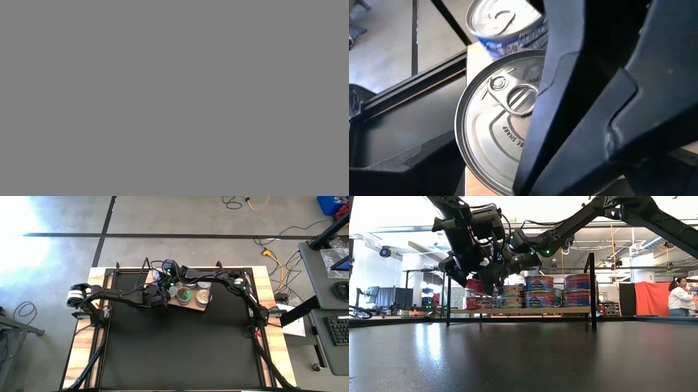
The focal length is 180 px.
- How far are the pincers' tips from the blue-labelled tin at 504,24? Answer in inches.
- 4.4 in
